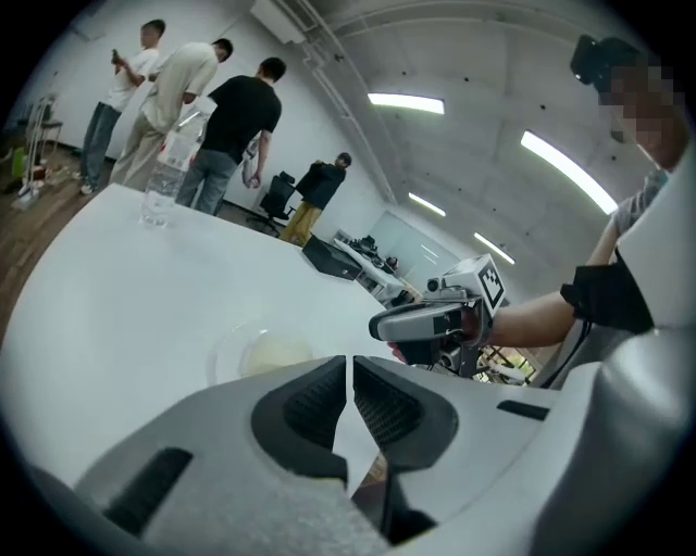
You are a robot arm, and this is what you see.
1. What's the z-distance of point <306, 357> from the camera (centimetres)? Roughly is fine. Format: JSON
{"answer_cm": 21}
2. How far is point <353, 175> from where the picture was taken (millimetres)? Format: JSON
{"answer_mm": 4264}
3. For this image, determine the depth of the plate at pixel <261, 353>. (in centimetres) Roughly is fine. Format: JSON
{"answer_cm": 17}
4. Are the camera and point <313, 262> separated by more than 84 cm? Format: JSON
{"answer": false}
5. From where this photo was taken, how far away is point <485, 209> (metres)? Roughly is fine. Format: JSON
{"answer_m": 3.81}
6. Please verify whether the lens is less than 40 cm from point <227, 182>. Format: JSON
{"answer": false}
